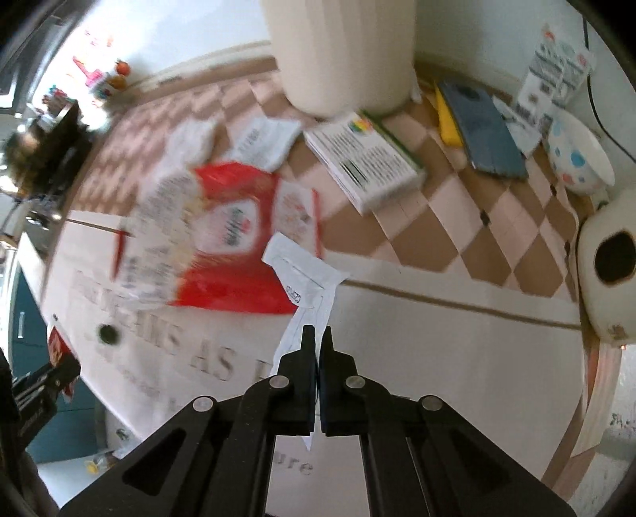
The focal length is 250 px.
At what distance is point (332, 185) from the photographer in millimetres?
199

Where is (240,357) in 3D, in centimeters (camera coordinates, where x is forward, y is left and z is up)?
(16.6, 5.3, -6.4)

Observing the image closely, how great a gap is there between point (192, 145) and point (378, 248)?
0.241 m

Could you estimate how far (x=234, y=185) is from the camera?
0.680ft

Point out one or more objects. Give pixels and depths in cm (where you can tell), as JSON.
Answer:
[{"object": "white box", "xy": [365, 163], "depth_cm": 18.9}, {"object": "dotted bowl", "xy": [576, 159]}, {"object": "grey-blue book", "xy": [481, 131], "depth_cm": 18.2}, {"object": "tape roll", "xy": [612, 262]}, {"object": "torn white paper wrapper", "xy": [307, 278]}, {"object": "cream cylindrical bin", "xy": [342, 55]}]

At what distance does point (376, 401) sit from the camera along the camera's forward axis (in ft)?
0.225

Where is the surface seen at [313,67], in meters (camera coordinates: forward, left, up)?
(0.202, 0.001, 0.217)

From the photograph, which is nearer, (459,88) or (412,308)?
(412,308)

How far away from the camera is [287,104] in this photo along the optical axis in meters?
0.238

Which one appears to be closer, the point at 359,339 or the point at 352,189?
the point at 359,339

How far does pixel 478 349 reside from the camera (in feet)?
0.461

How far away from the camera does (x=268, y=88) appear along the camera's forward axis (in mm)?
255

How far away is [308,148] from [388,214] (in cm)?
10.1

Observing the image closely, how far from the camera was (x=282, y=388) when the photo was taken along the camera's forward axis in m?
0.075

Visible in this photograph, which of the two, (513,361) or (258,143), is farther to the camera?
(258,143)

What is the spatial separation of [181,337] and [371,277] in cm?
15.9

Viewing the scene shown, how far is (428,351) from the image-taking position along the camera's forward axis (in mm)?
148

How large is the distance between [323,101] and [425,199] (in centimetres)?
15.8
